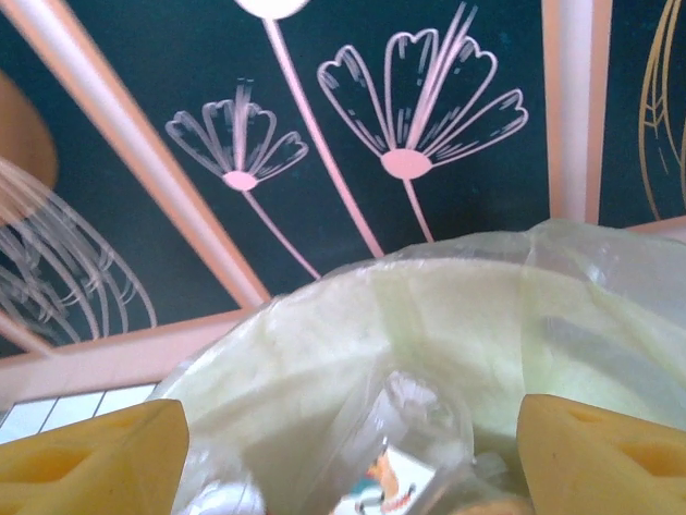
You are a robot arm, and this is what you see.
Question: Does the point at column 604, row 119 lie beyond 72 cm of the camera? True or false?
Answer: False

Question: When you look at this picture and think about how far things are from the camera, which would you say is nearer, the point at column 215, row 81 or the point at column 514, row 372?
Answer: The point at column 514, row 372

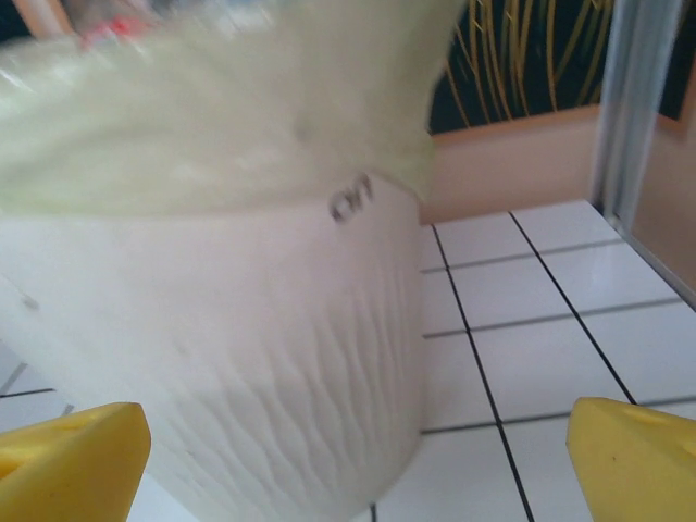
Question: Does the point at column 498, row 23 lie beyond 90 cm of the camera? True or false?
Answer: False

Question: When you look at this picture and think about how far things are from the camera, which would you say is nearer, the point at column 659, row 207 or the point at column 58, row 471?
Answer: The point at column 58, row 471

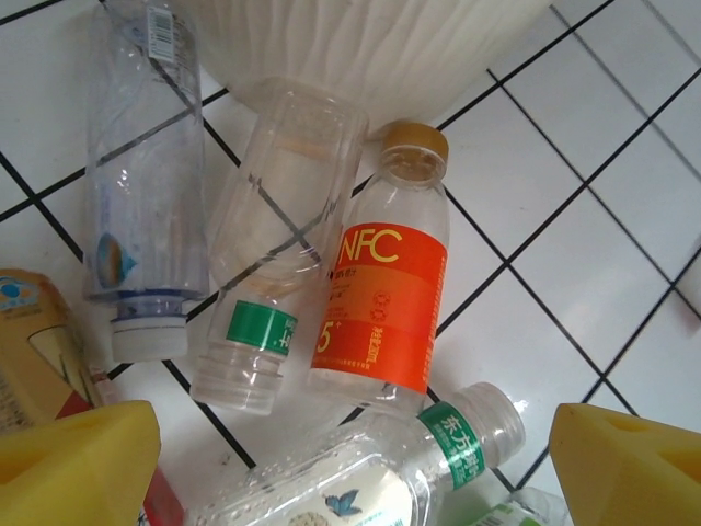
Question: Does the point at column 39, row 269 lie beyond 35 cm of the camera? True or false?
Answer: False

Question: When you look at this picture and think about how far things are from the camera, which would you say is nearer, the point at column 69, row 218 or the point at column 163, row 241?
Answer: The point at column 163, row 241

